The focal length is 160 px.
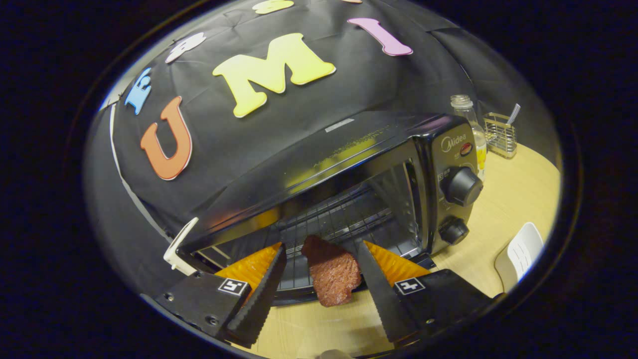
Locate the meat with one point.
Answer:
[331,271]

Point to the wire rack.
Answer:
[339,214]

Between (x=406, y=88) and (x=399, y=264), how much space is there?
549mm

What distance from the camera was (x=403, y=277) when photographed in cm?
7.6

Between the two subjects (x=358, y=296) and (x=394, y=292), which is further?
(x=358, y=296)

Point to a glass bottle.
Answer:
(466, 111)

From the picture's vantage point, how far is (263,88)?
0.373 m

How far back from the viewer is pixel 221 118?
15.01 inches

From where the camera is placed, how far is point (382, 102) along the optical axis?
0.393 meters

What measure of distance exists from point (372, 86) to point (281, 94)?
26.9 cm

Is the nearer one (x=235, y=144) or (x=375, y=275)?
(x=375, y=275)

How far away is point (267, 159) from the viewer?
0.432 metres

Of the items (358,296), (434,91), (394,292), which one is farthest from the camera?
(434,91)

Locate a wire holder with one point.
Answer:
(500,133)

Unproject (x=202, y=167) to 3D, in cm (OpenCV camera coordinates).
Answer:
(-38.5, -6.2, 41.9)

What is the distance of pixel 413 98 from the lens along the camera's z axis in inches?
15.13

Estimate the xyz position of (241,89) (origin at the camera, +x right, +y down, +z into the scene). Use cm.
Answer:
(-23.6, -32.8, 36.2)

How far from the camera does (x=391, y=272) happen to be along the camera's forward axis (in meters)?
0.084

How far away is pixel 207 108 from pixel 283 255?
521 millimetres

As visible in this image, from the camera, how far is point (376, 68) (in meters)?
0.346

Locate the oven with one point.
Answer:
(348, 175)

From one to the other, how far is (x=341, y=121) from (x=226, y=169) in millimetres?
377
